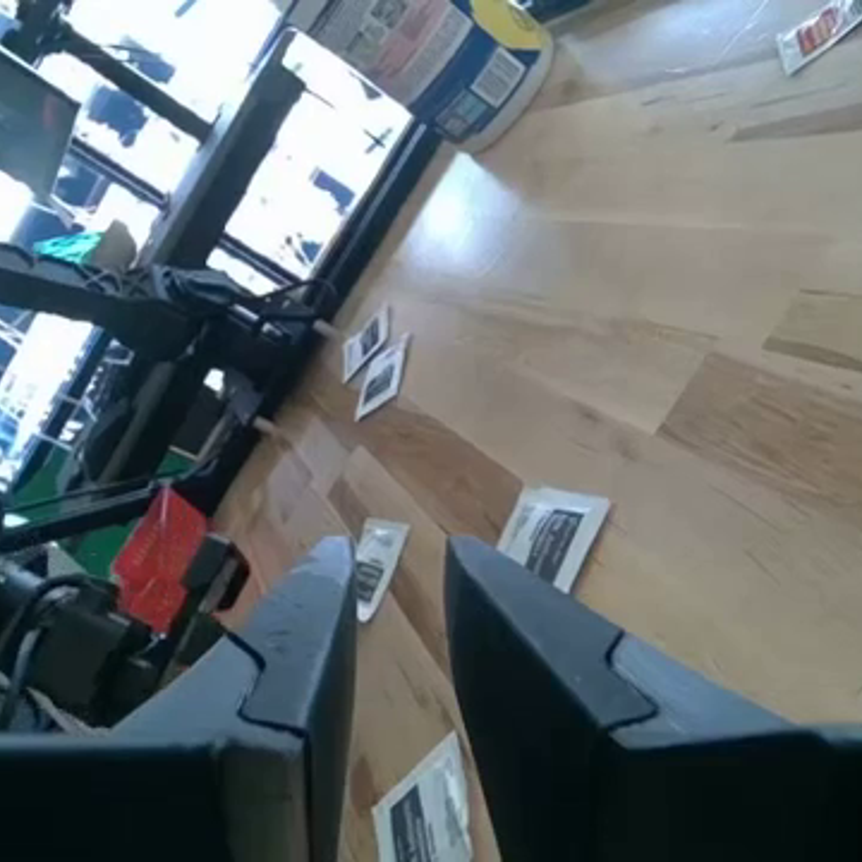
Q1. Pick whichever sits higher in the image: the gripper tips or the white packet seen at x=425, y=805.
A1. The gripper tips are higher in the image.

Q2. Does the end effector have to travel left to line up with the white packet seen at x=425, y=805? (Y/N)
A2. N

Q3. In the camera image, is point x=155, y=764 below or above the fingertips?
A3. In the camera image, point x=155, y=764 is below the fingertips.

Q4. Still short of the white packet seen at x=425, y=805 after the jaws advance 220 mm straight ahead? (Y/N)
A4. N

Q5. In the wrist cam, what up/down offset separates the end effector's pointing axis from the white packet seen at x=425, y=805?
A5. The gripper-frame vertical offset from the gripper line to the white packet seen at x=425, y=805 comes out to 191 mm down.

